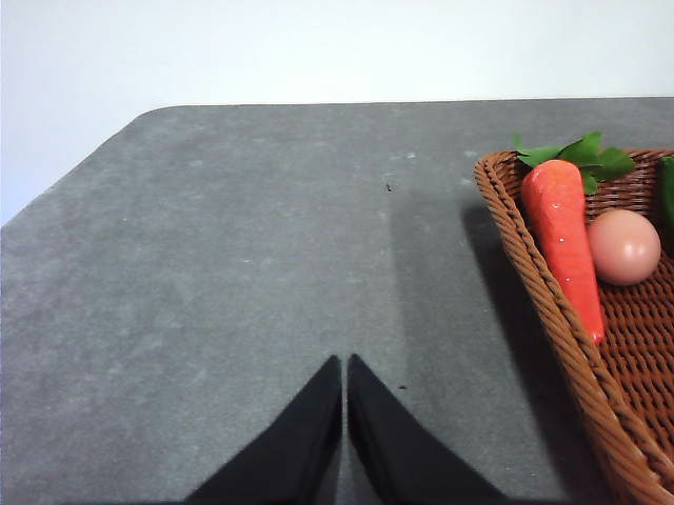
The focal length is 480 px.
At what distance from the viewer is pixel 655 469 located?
0.505 ft

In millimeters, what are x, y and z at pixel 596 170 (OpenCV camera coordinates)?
(188, -62, 360)

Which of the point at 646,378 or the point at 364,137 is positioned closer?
the point at 646,378

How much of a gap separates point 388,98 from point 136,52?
35.4cm

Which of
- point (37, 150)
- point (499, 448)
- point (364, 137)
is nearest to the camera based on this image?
point (499, 448)

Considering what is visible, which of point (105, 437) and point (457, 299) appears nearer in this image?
point (105, 437)

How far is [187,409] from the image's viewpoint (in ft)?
0.834

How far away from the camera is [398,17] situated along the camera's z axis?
63.0 centimetres

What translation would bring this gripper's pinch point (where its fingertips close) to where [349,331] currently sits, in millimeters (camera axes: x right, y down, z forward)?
(2, 20, 178)

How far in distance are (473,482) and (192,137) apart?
603mm

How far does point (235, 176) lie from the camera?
498 mm

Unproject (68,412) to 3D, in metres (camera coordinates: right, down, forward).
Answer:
(-0.146, 0.084, 0.253)

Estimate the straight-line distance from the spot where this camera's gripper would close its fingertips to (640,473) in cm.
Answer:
10.7

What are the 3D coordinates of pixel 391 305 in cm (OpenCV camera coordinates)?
(3.1, 3.5, 32.1)

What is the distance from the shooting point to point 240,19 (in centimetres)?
63.6

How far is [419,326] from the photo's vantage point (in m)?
0.304

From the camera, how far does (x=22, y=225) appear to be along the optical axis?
1.382 feet

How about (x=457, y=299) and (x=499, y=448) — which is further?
(x=457, y=299)

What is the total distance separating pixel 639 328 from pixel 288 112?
533mm

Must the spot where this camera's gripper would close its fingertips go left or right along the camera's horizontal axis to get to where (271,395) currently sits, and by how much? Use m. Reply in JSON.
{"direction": "left", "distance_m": 0.041}

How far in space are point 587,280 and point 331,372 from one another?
0.219 m

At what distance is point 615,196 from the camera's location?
0.370 meters

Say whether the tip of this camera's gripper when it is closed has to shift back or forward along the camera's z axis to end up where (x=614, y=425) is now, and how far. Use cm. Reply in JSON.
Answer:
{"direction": "forward", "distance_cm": 4.5}

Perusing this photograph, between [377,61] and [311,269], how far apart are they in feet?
1.363

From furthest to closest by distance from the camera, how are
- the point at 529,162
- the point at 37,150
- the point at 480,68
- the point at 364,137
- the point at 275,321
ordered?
the point at 37,150 > the point at 480,68 > the point at 364,137 > the point at 529,162 > the point at 275,321

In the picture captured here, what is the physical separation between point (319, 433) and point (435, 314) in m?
0.238

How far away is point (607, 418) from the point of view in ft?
0.564
